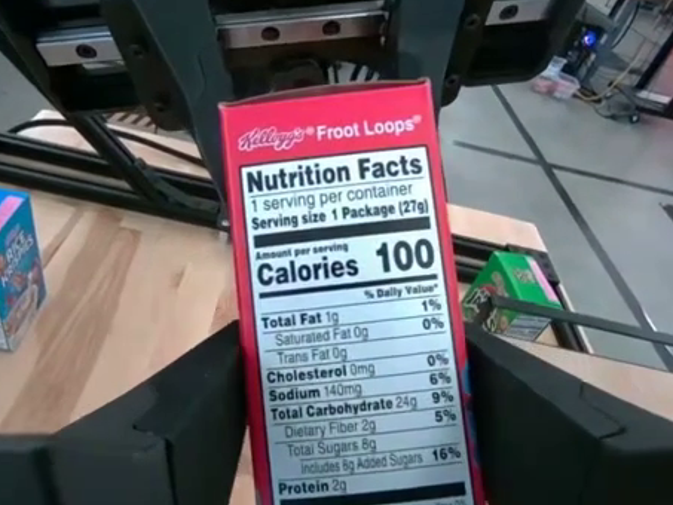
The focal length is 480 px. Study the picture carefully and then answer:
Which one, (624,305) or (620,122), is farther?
(620,122)

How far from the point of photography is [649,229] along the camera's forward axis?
2.78 metres

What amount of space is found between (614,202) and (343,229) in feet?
10.71

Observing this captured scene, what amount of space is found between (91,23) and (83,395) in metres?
0.33

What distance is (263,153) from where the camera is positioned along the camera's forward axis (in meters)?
0.09

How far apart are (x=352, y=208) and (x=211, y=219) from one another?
0.50 m

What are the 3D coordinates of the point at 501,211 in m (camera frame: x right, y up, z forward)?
(0.841, 0.209, 2.533)

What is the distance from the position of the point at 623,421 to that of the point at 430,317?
0.04 metres

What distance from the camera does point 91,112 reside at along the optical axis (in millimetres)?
176

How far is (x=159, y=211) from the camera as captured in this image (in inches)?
22.22

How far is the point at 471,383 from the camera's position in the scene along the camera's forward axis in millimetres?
92

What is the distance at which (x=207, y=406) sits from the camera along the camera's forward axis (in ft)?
0.24

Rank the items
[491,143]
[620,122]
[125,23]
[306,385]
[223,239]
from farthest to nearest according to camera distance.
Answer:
[620,122] → [491,143] → [223,239] → [125,23] → [306,385]

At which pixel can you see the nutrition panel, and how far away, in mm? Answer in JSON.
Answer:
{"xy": [274, 434], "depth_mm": 89}

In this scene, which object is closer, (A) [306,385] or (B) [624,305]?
(A) [306,385]

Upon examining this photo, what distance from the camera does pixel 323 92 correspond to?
9.5cm

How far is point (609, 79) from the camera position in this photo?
4294 millimetres

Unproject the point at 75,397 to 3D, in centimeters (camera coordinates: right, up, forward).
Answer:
(-21.6, -12.0, 37.9)
